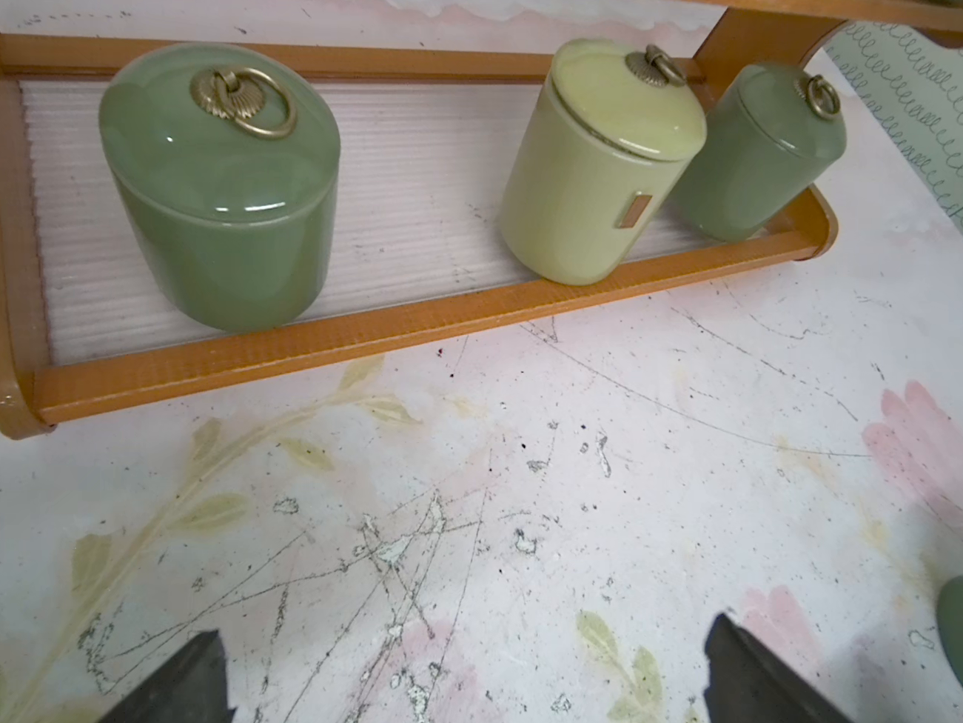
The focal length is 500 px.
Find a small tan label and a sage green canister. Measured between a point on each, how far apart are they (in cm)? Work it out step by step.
Small tan label: pixel (640, 199), depth ≈ 23.1 cm
Sage green canister: pixel (221, 141), depth ≈ 15.5 cm
Gap in the image plane ≈ 15.6 cm
Depth gap = 23.1 − 15.5 = 7.6 cm
Total distance = √(gap in the image plane² + depth gap²) = √(15.6² + 7.6²) = 17.4 cm
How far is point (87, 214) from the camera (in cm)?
23.6
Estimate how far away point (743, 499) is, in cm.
29.2
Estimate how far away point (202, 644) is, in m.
0.089
